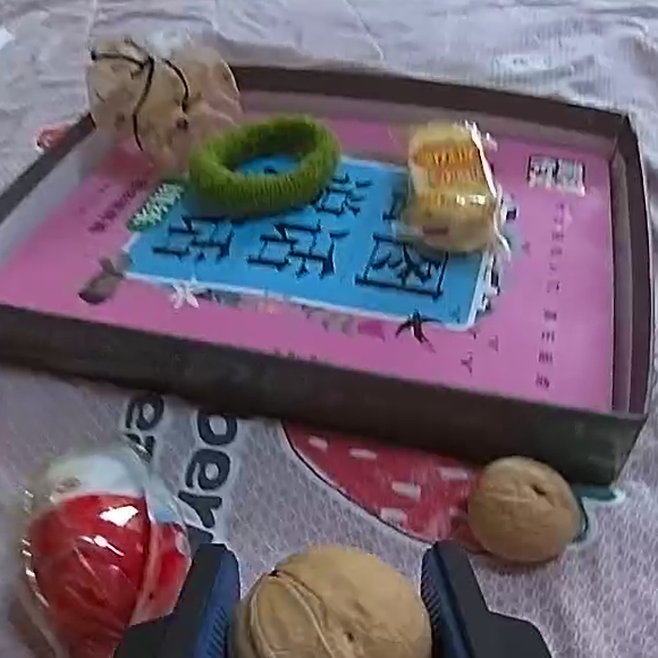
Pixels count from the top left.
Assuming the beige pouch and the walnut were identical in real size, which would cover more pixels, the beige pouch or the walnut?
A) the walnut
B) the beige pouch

A) the walnut

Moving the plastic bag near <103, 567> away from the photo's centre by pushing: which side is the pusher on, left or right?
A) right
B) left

A) right

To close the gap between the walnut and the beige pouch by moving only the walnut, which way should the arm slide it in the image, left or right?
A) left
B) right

A) left

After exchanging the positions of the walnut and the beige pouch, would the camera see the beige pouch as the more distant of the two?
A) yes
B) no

B) no

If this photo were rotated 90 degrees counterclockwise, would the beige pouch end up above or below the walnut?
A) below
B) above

A) below

